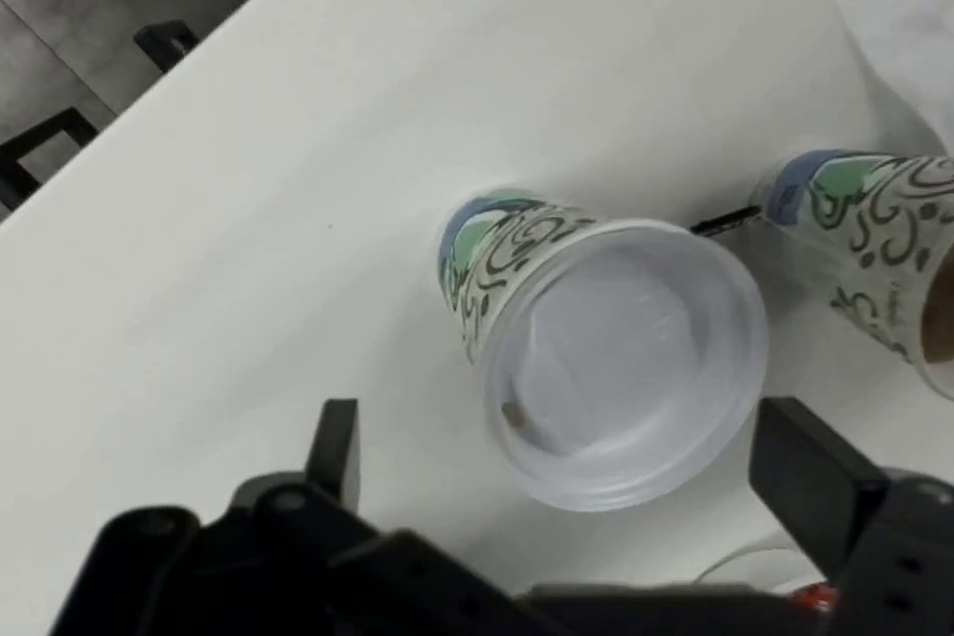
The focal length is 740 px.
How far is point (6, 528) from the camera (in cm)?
33.4
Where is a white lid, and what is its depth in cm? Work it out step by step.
Position in the image: (624, 349)
Opposite edges: (496, 438), (757, 289)
Span in pixels = sqrt((757 - 496)**2 + (438 - 289)**2) = 301 px
Actual span ~ 8.8 cm
Depth = focal length * actual span / span in pixels = 740 * 8.8 / 301 = 21.6 cm
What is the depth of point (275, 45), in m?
0.28
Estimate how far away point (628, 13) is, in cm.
29.9
